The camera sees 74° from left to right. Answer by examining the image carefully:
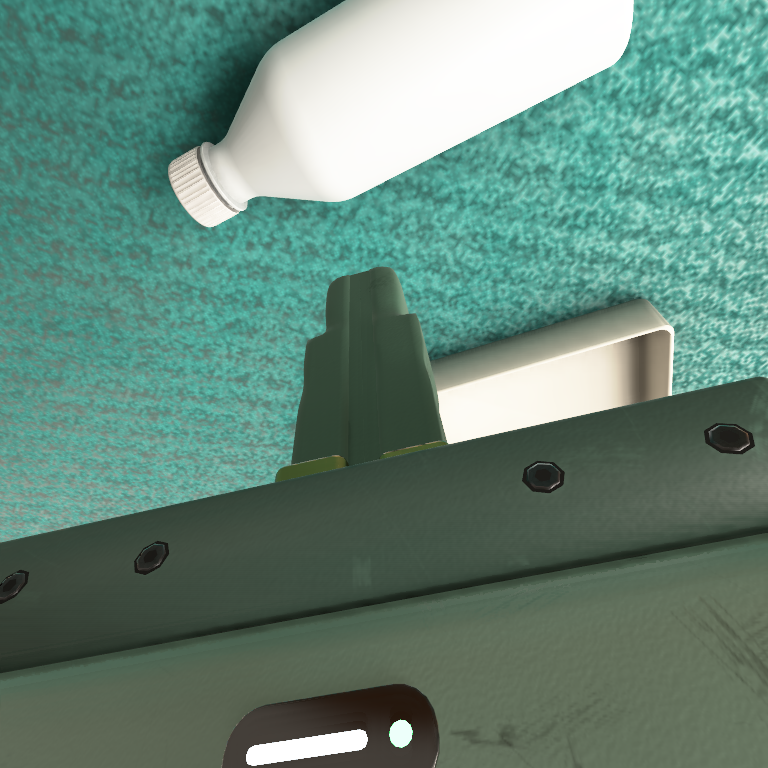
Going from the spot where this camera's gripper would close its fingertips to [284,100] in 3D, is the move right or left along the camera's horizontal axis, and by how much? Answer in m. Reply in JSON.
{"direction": "left", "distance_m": 0.033}

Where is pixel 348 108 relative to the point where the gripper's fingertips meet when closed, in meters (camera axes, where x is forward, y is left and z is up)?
(0.038, 0.009, 0.078)

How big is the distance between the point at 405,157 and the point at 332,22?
53 mm

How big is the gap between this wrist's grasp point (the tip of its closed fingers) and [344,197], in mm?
93

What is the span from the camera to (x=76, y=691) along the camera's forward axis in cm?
5.3

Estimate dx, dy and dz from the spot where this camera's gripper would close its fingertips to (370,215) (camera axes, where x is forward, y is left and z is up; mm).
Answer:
(129, 3, 68)

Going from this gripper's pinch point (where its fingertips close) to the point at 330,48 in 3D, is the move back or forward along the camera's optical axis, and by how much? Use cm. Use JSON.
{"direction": "forward", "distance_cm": 3.4}

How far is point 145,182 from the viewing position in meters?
0.262

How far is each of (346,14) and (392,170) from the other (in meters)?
0.056

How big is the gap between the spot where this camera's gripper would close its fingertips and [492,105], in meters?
0.104

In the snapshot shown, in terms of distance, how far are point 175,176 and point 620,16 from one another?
18.2 cm

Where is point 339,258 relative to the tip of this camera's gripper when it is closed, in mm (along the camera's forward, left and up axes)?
(145, 21, 48)

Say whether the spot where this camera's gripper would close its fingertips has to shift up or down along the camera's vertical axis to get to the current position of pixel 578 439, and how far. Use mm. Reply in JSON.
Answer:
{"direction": "down", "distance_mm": 31}

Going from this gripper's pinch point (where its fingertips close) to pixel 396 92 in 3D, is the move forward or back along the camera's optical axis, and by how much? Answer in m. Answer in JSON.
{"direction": "forward", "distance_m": 0.035}

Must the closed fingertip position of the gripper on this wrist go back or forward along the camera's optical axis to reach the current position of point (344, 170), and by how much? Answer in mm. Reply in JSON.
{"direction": "forward", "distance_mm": 54}

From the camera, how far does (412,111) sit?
19.0cm

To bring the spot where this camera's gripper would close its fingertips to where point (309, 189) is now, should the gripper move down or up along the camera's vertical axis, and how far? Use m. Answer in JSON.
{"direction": "up", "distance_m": 0.057}

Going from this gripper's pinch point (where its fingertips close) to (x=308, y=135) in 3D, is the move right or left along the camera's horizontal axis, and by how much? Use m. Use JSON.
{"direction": "left", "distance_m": 0.024}

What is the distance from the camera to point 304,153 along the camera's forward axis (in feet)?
0.649

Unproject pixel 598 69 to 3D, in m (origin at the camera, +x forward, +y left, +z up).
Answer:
(0.198, -0.084, 0.123)
